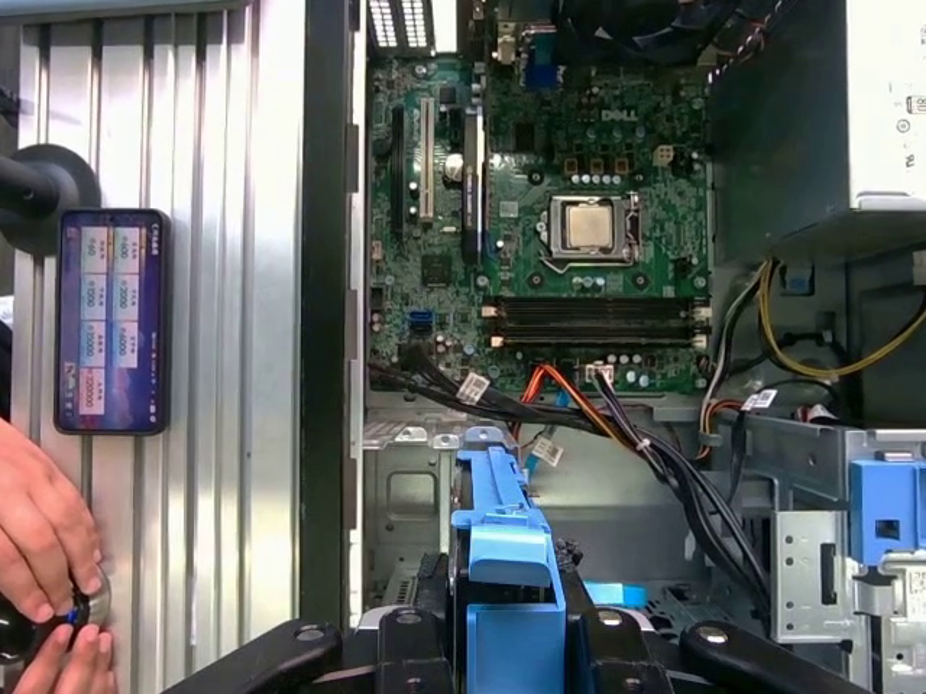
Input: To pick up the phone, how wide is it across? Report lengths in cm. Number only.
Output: 8.2
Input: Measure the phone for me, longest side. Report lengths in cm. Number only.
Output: 16.6
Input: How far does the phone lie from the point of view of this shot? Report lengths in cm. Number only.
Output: 41.5
